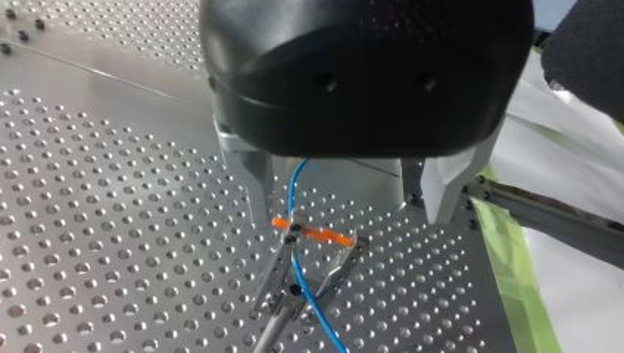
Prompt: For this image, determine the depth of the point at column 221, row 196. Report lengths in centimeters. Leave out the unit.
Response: 38.9

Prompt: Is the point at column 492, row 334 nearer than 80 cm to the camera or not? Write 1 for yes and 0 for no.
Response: 1

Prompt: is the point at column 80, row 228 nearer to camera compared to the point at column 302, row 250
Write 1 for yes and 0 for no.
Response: 1

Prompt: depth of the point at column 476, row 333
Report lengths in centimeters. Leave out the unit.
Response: 37.9

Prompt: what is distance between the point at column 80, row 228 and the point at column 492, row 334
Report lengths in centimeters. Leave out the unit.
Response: 33.9

